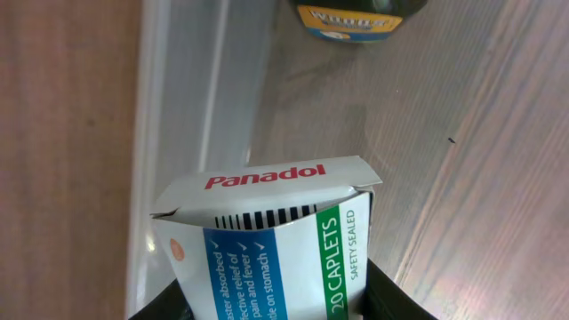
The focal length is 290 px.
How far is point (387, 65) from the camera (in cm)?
15.7
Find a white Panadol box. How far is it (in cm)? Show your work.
Location: (263, 228)
Edges: (160, 239), (367, 237)
Size in pixels = sqrt((367 - 160)^2 + (239 - 237)^2) = 207 px
Physical size ≈ 4.6 cm
Distance = focal length * physical size / size in pixels = 290 * 4.6 / 207 = 6.4 cm
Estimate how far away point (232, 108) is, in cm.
17.7
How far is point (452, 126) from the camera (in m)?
0.160
